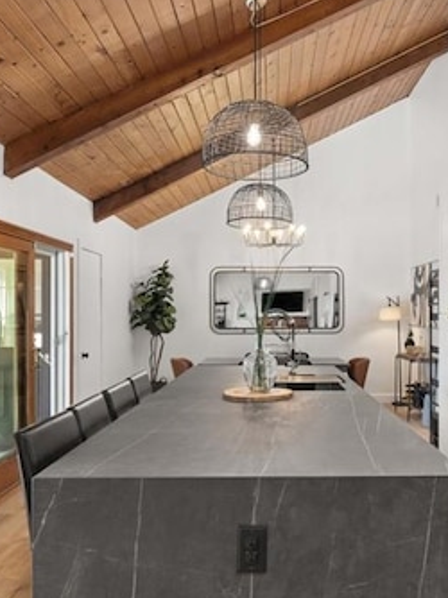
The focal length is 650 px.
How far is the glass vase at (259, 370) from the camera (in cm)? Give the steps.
Endpoints: (260, 348), (260, 392)
Actual size ≈ 20.6 cm
Apparent size = 392 − 348 = 44 px
Distance from the camera = focal length × actual size ÷ apparent size = 650 × 20.6 ÷ 44 = 304.3 cm
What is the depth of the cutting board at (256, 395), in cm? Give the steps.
Endpoints: (222, 394), (292, 394)
Actual size ≈ 32.3 cm
Apparent size = 292 − 222 = 70 px
Distance from the camera = focal length × actual size ÷ apparent size = 650 × 32.3 ÷ 70 = 299.9 cm
